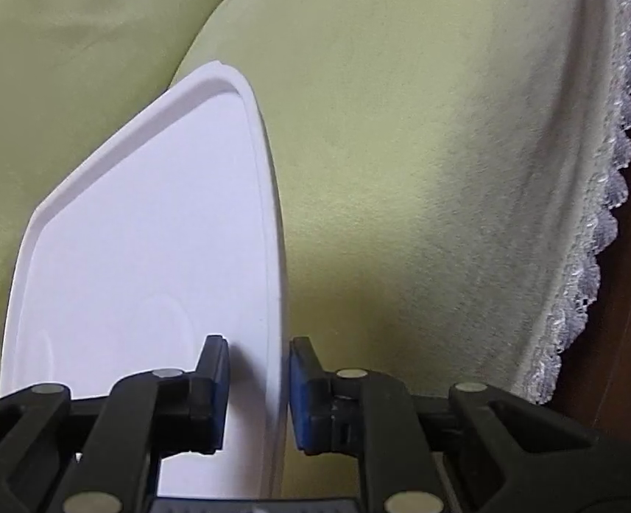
* **far object the point at x=174, y=287 vs the point at x=300, y=51:** point at x=300, y=51
* **far object the point at x=500, y=68 vs the point at x=28, y=193:** point at x=28, y=193
* **far object the point at x=416, y=10 vs the point at x=378, y=237:** point at x=416, y=10
* **the point at x=378, y=237 to the point at x=500, y=68 dist (centimetres):** 16
* **the point at x=482, y=327 depth (centimetres):** 38
* **distance from the point at x=482, y=327 to the point at x=300, y=51 (centimetres):** 32
* **the point at x=28, y=193 → the point at x=416, y=10 length (centimetres):** 57
